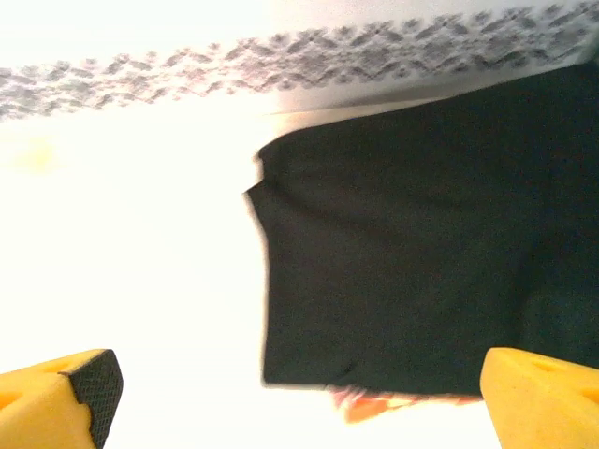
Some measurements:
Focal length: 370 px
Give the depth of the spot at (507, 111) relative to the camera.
255 mm
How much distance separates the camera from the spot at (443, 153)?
261 mm
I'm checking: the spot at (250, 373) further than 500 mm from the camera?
nope
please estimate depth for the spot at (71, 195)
407 mm
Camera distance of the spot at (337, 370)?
256 mm
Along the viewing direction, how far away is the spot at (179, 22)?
314 mm
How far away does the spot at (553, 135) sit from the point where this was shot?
235 mm
